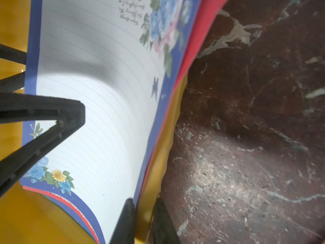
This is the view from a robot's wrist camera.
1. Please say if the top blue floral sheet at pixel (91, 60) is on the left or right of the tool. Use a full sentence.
The lateral correction needed for the top blue floral sheet at pixel (91, 60) is to the left.
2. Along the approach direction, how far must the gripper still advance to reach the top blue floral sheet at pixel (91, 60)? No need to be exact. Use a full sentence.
Projected onto the approach axis, the distance from the fingertips to the top blue floral sheet at pixel (91, 60) comes to 8 centimeters.
